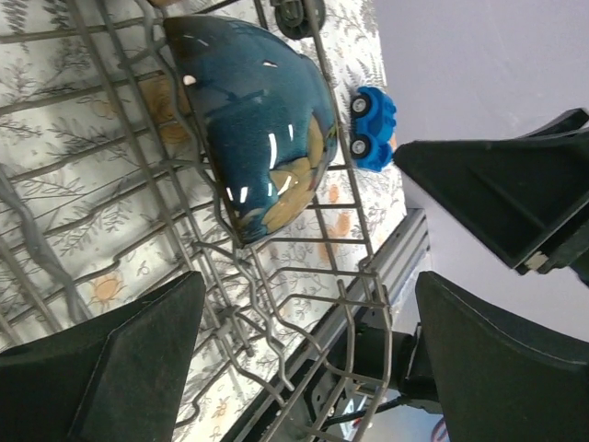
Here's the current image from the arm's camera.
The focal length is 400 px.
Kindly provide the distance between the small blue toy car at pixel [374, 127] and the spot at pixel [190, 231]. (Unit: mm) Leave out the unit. 267
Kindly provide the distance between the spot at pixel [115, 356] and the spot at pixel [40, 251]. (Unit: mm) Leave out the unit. 145
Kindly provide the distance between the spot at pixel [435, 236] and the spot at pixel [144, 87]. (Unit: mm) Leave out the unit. 578
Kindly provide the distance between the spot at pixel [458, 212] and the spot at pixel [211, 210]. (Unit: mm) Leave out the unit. 173
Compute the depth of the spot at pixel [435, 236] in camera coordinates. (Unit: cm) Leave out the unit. 69.7
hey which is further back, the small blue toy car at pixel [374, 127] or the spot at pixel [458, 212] small blue toy car at pixel [374, 127]
